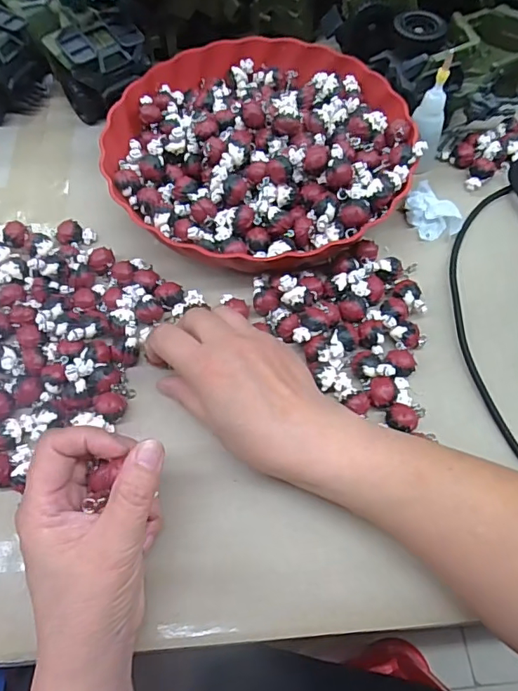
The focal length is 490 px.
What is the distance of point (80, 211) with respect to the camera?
42.1cm

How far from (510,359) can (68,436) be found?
28.4 cm

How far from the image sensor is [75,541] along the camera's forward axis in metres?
0.231

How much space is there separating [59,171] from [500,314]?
0.392 meters

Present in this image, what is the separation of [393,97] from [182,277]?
23.7 centimetres

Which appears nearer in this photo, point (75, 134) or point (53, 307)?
point (53, 307)

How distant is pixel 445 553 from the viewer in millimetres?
247

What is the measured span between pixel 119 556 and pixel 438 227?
0.331m

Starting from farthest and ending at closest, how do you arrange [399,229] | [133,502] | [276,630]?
[399,229] > [276,630] > [133,502]

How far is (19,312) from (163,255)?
117 mm

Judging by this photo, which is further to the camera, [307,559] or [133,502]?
[307,559]

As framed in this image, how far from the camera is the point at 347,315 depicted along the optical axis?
35.2cm

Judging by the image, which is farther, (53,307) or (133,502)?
(53,307)

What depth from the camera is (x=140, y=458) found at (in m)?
0.242

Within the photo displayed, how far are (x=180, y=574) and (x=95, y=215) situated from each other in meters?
0.294

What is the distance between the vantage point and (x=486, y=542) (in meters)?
0.239

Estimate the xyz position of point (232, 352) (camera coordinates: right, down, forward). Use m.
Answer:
(-0.015, 0.004, 0.281)

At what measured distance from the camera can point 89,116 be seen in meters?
0.460

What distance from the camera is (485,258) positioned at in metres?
0.383

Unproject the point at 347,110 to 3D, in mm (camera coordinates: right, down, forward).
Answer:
(75, -201, 418)

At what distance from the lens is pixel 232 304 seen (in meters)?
0.352

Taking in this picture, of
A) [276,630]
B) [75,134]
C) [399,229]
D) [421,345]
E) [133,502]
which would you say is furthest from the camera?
[75,134]

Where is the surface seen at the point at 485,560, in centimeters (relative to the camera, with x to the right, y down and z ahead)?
(11.0, 10.5, 23.8)
